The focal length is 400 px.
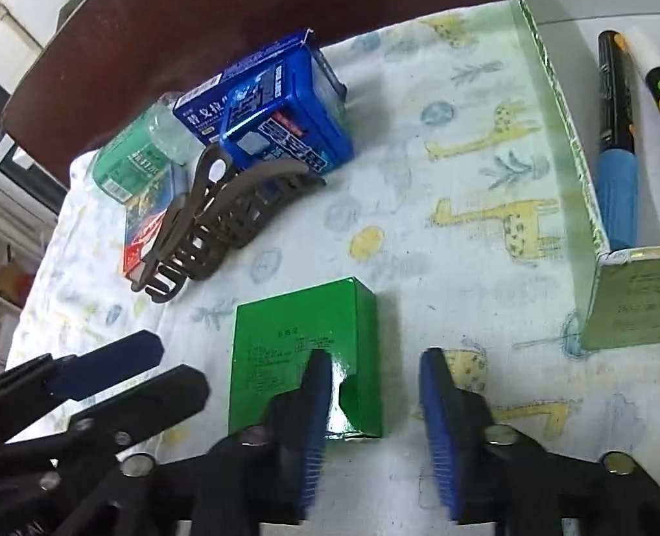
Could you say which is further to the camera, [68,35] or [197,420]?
[68,35]

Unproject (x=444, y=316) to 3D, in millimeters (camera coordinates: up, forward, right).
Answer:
(-19, 148, 43)

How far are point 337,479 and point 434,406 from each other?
66 millimetres

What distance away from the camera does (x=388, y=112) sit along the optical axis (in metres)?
0.221

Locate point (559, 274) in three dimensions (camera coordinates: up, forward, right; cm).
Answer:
(-0.3, 13.1, 8.5)

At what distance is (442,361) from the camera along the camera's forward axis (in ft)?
0.366

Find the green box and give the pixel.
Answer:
[306, 352]

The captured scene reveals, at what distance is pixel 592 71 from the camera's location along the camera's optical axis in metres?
0.158

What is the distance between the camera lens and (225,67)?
0.953 ft

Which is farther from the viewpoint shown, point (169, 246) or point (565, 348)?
point (169, 246)

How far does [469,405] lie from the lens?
0.090 m

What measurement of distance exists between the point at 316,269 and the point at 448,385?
10.4 centimetres

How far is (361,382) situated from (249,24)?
0.258m

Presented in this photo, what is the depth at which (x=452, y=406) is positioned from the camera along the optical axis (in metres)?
0.089

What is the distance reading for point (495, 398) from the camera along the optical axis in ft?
0.404

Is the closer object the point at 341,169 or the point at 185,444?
the point at 185,444

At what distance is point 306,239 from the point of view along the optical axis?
203mm

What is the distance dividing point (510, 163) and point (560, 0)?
0.420ft
